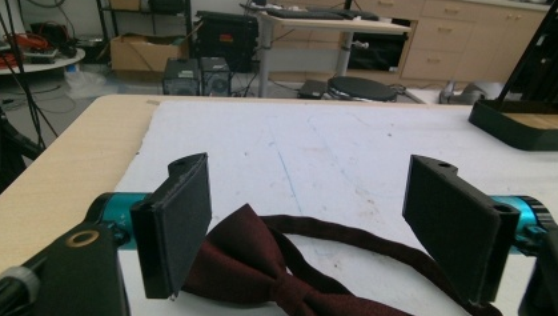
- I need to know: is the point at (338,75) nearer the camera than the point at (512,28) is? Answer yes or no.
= yes
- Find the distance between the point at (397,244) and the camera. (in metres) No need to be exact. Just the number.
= 0.2
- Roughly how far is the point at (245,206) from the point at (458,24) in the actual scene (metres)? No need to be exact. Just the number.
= 3.2
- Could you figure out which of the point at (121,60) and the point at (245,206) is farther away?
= point at (121,60)
